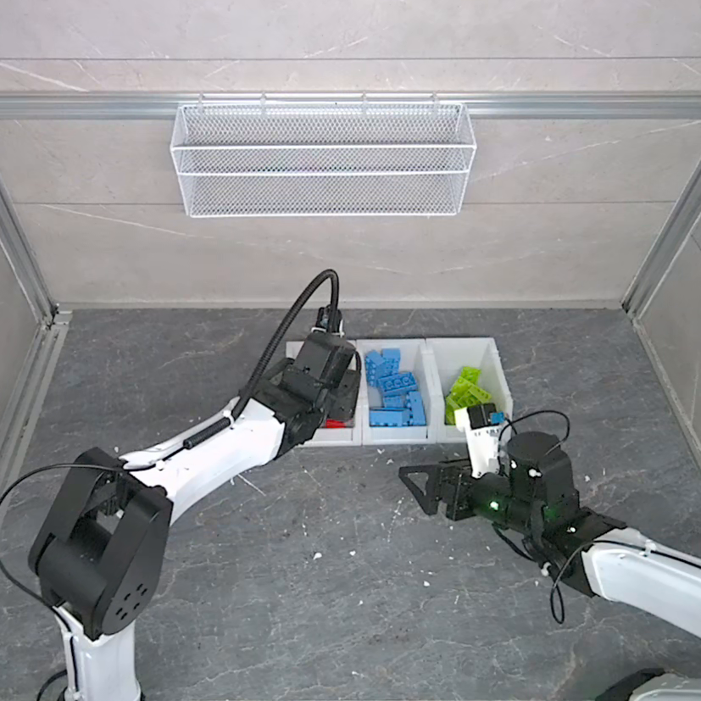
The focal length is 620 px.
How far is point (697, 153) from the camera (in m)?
1.019
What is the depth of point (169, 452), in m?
0.550
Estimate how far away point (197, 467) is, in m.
0.548
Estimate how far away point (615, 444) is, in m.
1.038
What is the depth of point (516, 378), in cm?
112.5
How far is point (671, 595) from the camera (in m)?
0.541
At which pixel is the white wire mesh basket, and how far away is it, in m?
(425, 172), 0.896 m
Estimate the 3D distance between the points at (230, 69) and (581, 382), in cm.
79.7
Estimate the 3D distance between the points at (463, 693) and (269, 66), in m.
0.901
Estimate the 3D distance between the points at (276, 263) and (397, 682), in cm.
74.0
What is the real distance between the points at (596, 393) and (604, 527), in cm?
51.4
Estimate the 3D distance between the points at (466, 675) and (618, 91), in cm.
86.9
